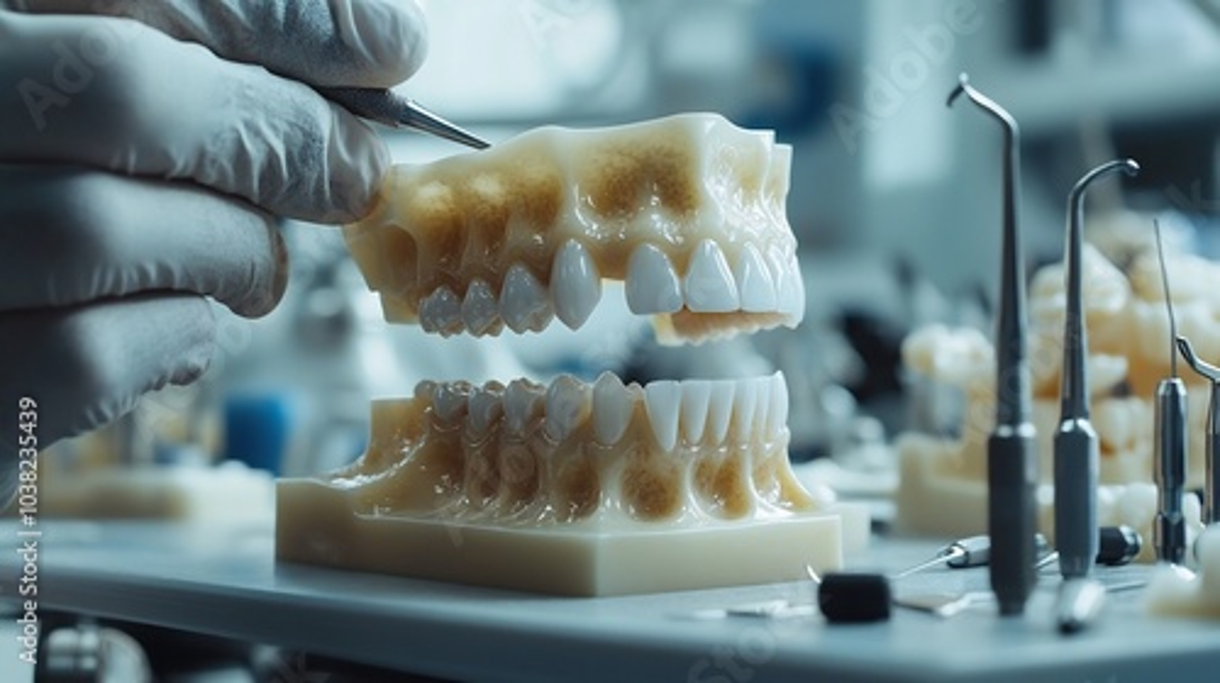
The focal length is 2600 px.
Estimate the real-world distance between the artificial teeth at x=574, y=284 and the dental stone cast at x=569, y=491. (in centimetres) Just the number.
2.5

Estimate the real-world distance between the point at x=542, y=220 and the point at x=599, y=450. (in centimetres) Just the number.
3.2

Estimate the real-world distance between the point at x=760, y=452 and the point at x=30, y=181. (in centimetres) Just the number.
9.4

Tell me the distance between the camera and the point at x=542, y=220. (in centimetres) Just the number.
32.5

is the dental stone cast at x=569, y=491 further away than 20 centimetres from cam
yes

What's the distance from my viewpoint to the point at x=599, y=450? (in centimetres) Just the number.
31.1

